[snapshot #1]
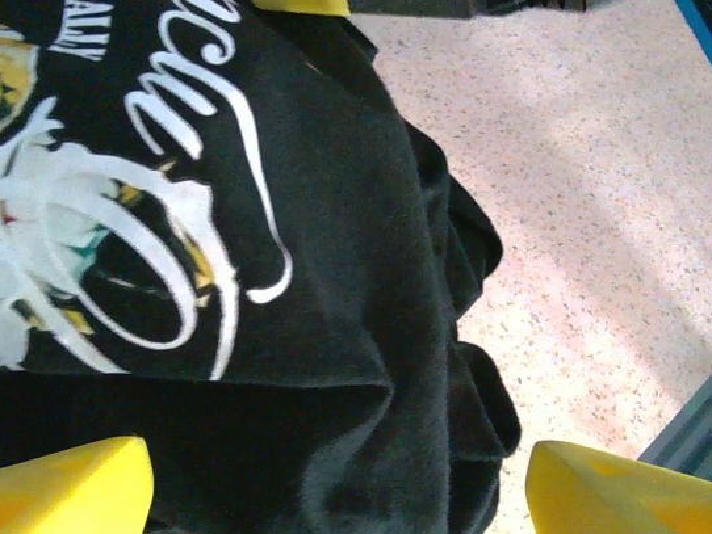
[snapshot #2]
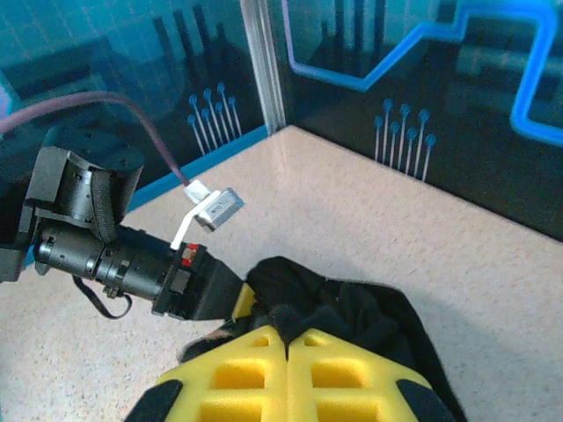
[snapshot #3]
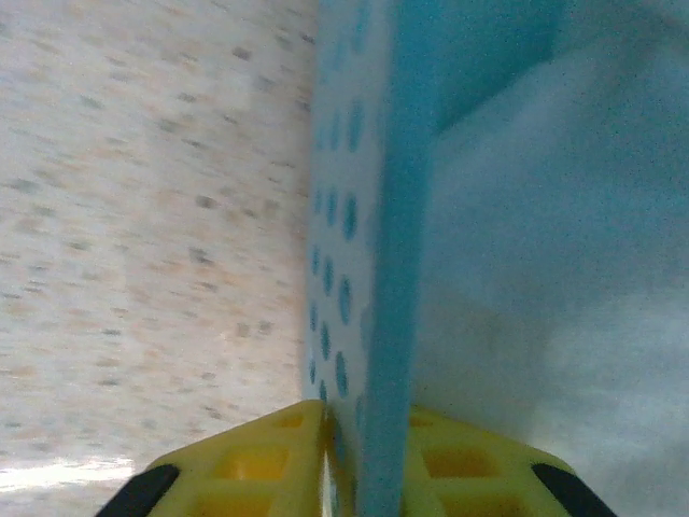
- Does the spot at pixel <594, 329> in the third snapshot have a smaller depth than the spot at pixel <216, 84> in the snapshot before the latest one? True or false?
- True.
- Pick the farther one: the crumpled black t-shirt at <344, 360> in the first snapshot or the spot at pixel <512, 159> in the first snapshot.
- The spot at pixel <512, 159> in the first snapshot.
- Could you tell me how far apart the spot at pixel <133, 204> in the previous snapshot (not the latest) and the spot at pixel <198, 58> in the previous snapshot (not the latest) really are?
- 338 mm.
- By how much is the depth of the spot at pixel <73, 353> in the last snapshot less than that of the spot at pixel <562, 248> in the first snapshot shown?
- 216 mm.
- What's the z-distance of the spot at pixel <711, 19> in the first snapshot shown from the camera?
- 570 mm.
